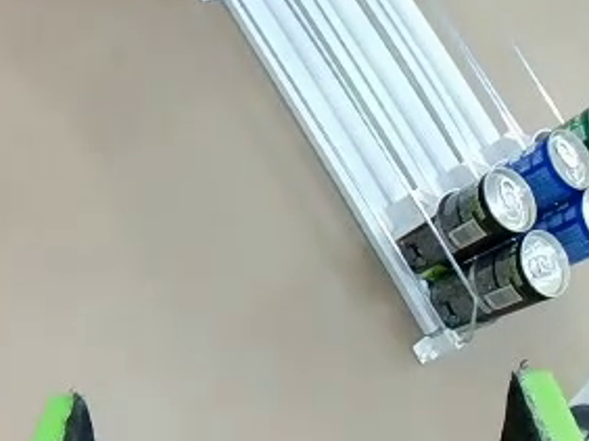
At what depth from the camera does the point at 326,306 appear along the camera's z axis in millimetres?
594

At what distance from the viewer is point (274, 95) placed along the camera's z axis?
2.091 feet

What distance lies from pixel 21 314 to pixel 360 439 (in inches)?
10.63

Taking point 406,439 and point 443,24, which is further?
point 443,24

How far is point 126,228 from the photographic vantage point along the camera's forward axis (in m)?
0.532

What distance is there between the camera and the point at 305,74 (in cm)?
65.5

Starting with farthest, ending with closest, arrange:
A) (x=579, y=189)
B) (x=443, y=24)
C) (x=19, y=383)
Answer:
(x=443, y=24) → (x=579, y=189) → (x=19, y=383)

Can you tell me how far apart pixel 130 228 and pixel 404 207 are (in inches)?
9.58

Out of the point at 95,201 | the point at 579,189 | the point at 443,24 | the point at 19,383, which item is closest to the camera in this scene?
the point at 19,383

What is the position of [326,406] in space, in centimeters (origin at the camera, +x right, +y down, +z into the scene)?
(2.6, 14.1, 56.3)

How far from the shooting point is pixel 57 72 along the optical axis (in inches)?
21.47

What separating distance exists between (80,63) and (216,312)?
21.7 centimetres

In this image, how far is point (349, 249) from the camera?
623 millimetres

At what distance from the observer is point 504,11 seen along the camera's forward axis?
85.4cm

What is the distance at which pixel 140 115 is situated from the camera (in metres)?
0.569

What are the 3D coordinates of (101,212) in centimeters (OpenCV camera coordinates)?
(-13.7, -0.5, 52.7)

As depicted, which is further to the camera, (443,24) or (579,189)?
(443,24)

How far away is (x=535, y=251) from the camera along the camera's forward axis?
0.546 meters

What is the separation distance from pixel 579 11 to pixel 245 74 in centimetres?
55.7

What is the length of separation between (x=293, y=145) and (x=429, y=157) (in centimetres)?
14.2

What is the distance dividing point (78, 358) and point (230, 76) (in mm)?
270

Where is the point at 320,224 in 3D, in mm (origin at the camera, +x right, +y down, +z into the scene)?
(21, 4, 617)
